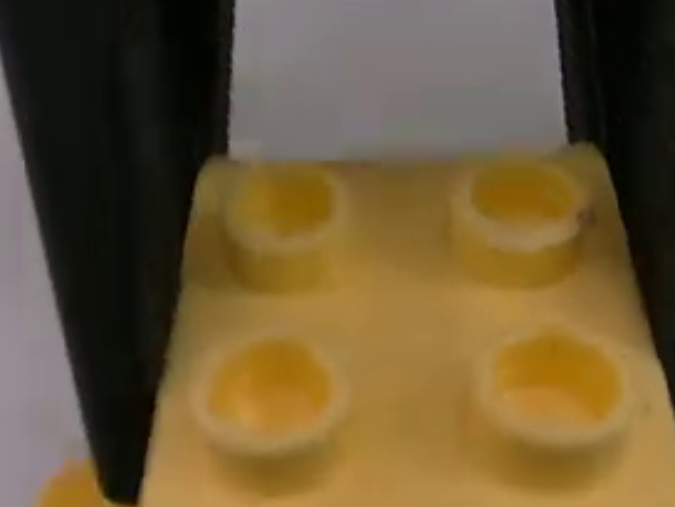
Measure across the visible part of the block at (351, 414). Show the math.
Physical size ≈ 3.3 cm
Edge pixels: (157, 414), (671, 414)
Size in the image = 671 - 157 = 514 px
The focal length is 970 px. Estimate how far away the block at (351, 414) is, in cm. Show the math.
Distance from the camera = focal length * physical size / size in the image = 970 * 3.3 / 514 = 6.2 cm
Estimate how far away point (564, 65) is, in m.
0.099
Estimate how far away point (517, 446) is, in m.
0.057
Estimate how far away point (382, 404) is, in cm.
6.3
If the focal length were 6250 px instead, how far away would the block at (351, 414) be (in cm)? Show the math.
Distance from the camera = focal length * physical size / size in the image = 6250 * 3.3 / 514 = 40.1 cm
